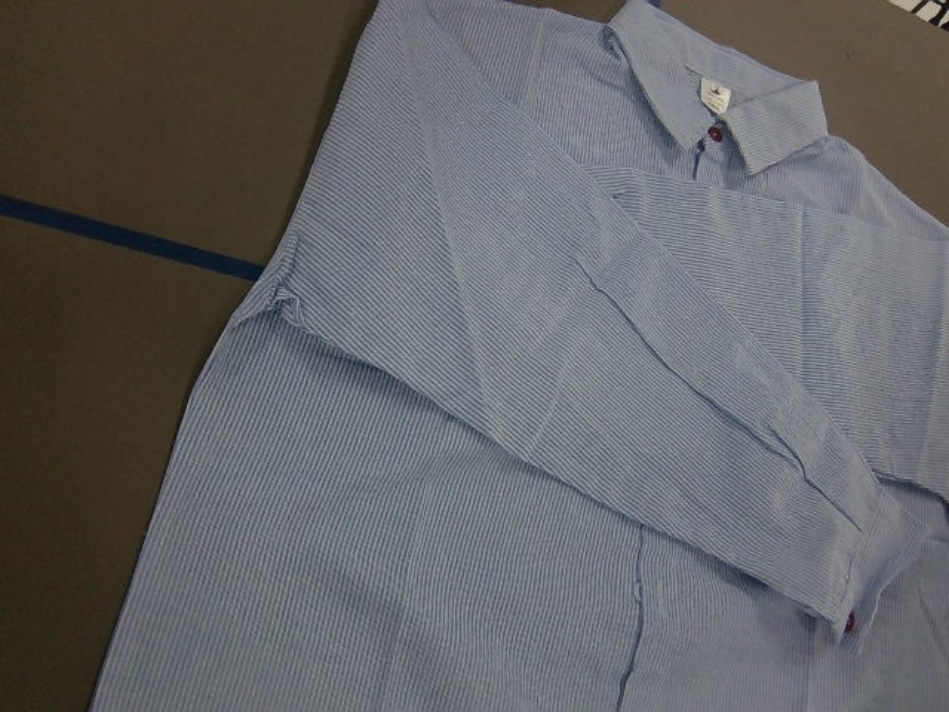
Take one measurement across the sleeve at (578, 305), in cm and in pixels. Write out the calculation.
Actual span ≈ 40.7 cm
Edge pixels: (312, 165), (858, 453)
Span in pixels = √((858 - 312)² + (453 - 165)²) = 617 px
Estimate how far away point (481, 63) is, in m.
0.449
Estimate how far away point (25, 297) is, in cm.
33.3
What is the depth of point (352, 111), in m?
0.409
